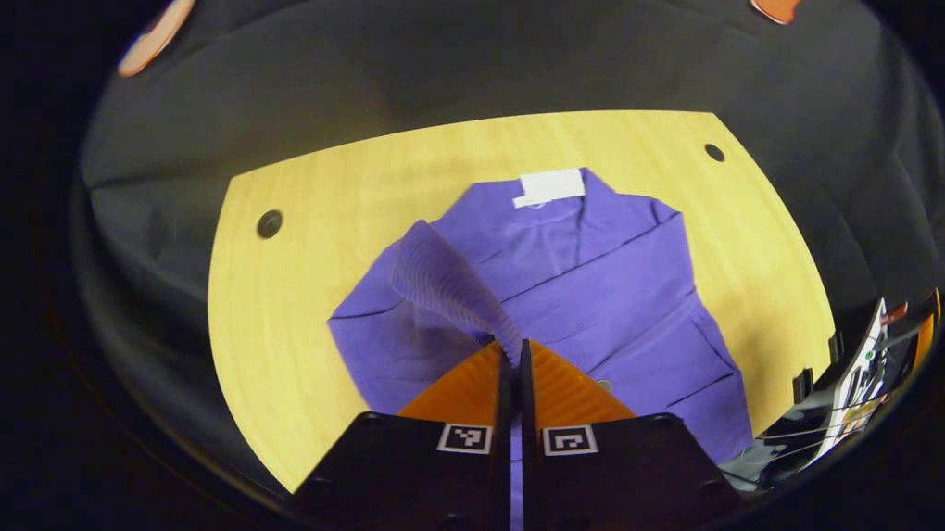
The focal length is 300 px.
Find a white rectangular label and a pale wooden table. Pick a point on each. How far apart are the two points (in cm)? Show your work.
White rectangular label: at (551, 186), depth ≈ 44.9 cm
Pale wooden table: at (295, 257), depth ≈ 37.4 cm
Difference in the image plane ≈ 42.5 cm
Depth difference = 44.9 − 37.4 = 7.5 cm
Straight-line distance = √(difference in the image plane² + depth difference²) = √(42.5² + 7.5²) = 43.2 cm
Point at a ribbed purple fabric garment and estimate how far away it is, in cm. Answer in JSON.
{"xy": [591, 284], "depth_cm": 37.4}
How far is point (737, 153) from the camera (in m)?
0.56
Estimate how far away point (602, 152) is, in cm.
50.7
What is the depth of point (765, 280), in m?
0.40
